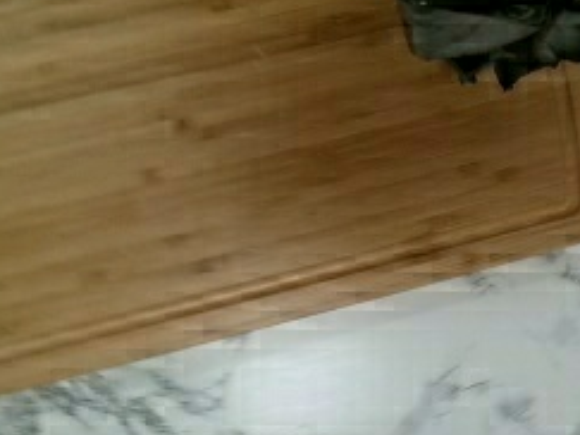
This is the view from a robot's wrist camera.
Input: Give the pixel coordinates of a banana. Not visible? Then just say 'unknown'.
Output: unknown
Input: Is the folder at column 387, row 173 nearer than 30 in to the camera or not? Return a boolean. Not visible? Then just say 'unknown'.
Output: unknown
Input: At which pixel can you see the board, and how far away, in inches? Not visible? Then just say 'unknown'.
Output: column 199, row 168, 14.8 in
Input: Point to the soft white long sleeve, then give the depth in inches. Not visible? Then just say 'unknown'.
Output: unknown
